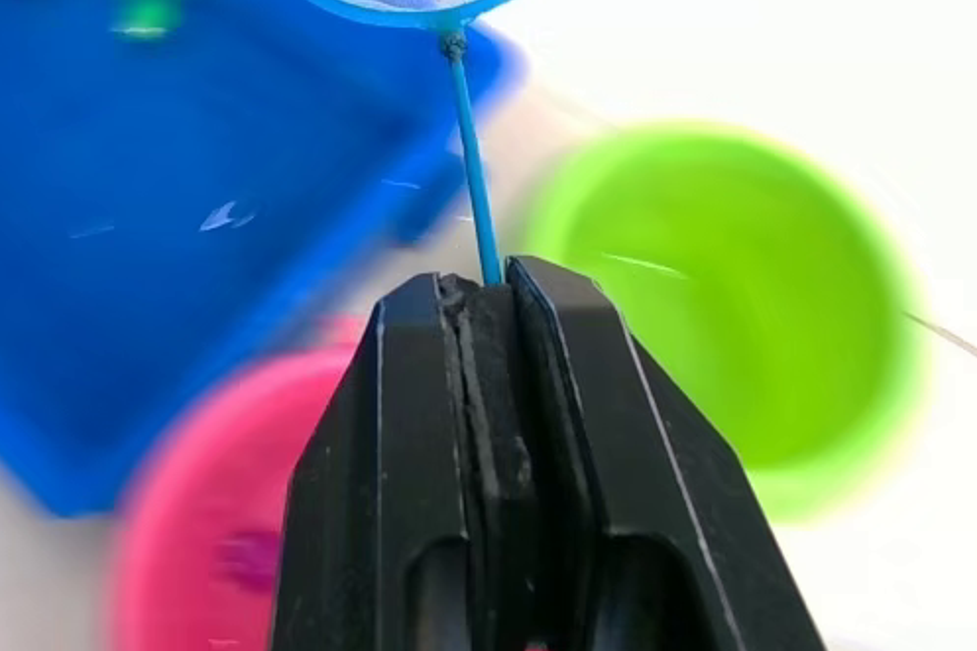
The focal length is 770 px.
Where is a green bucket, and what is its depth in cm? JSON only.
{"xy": [749, 272], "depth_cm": 25.9}
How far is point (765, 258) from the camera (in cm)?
25.5
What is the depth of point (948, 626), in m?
0.245
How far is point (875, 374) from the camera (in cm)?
22.2
